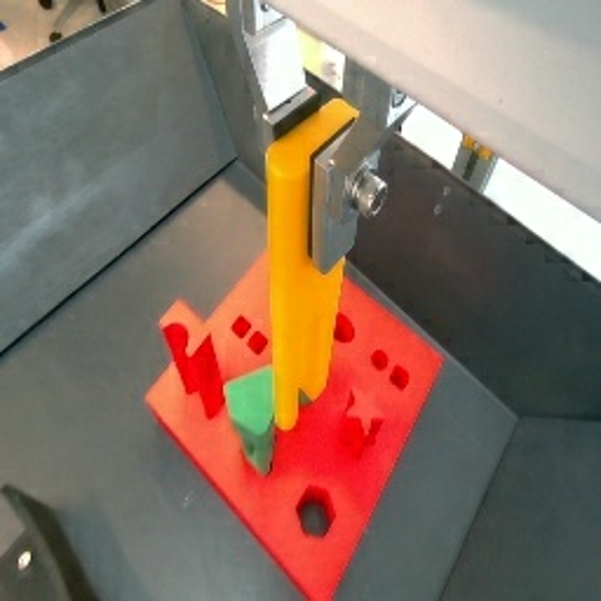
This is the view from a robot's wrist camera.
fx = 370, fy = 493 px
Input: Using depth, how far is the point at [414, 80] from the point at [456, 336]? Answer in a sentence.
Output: That's roughly 422 mm.
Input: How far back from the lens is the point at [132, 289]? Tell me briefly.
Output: Roughly 493 mm.
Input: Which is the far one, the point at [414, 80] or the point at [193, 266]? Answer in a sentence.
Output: The point at [193, 266] is farther.
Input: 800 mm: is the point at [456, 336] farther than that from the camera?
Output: no
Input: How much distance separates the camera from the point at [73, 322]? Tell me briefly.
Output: 469 mm, roughly.
